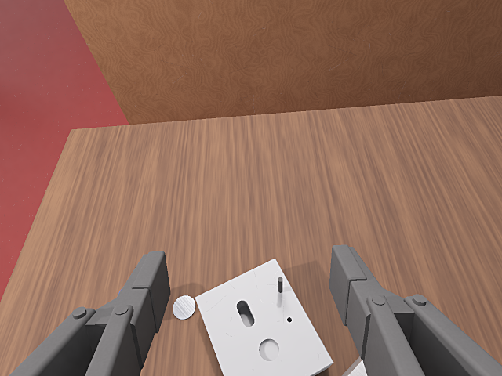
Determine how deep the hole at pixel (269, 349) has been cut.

0.4 centimetres

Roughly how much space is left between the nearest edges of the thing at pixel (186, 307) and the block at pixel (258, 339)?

0.7 centimetres

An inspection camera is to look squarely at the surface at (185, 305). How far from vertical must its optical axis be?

0 degrees

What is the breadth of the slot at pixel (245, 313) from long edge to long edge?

1.1 centimetres

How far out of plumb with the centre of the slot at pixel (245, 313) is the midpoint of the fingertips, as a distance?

2.2 centimetres

